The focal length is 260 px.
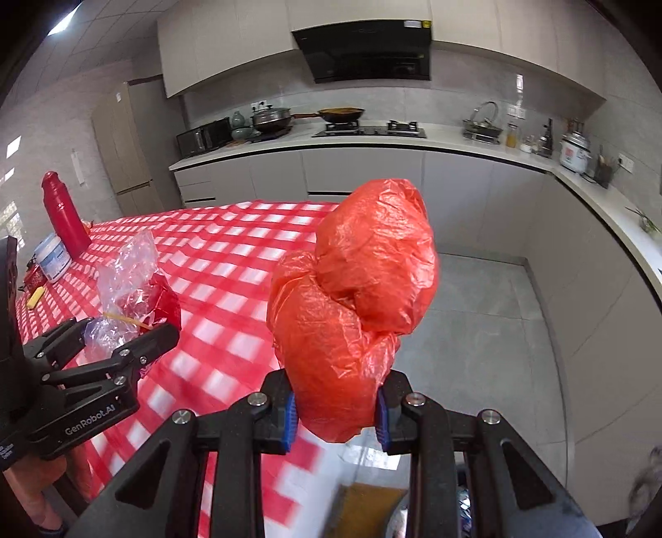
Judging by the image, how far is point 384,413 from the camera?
0.241 ft

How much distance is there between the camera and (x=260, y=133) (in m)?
1.76

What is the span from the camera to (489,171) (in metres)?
1.21

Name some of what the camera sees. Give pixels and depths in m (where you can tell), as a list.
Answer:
- red thermos [62,215]
- clear bag [124,290]
- white tub [52,257]
- bunched orange-red plastic bag [356,298]: 0.086 m

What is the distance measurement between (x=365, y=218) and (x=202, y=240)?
1.587 ft

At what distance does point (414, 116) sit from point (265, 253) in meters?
1.85

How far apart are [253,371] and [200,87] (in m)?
2.78

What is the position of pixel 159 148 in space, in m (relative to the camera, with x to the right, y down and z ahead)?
(-1.625, -1.277, 1.706)

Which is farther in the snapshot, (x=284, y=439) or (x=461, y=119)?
(x=461, y=119)

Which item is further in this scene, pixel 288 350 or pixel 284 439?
pixel 288 350

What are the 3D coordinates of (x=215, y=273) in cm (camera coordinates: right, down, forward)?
(-19.3, -2.0, 38.4)

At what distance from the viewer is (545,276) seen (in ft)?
3.94

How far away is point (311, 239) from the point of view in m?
0.42

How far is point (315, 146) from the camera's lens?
1452mm

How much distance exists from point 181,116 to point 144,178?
2.551 ft

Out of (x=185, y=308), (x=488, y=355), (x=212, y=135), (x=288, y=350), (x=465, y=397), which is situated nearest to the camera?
(x=288, y=350)

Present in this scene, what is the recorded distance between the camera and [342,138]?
137.4 cm

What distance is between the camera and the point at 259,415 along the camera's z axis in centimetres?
7.0
